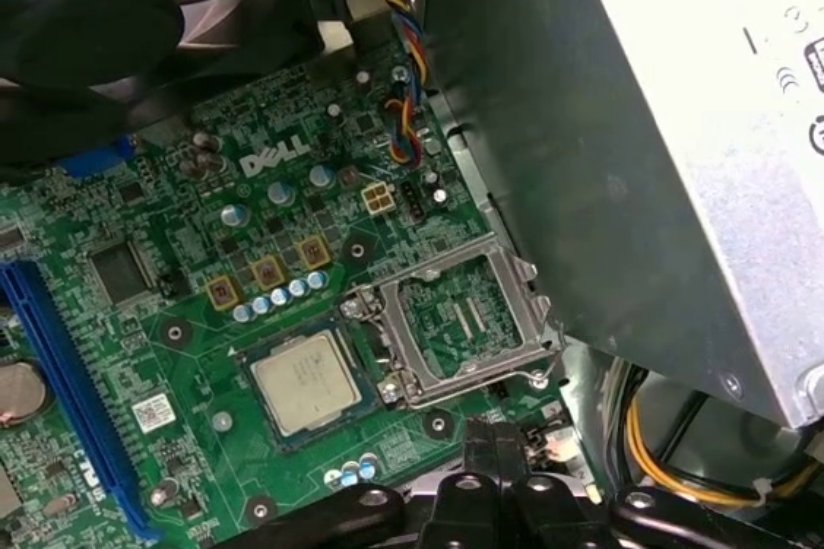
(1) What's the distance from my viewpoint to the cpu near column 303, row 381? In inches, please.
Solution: 8.5 inches.
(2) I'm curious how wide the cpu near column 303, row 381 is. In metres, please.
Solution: 0.033 metres.
